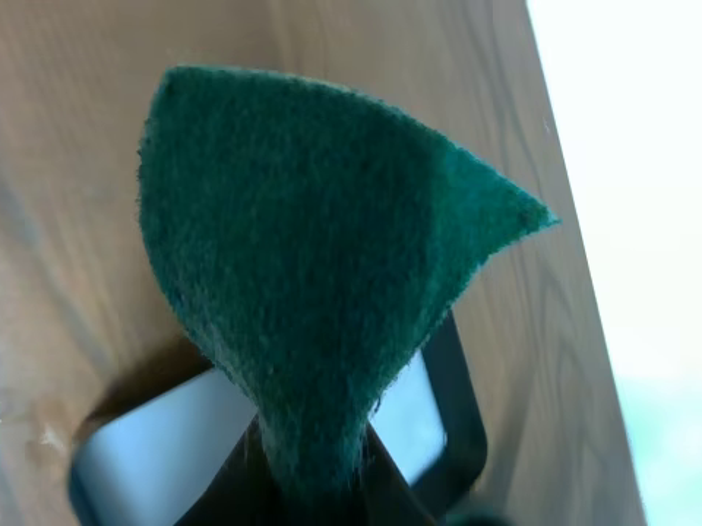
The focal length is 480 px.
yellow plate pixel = No yellow plate visible.
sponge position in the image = <306, 294>
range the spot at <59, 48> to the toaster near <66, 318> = Toaster not visible.
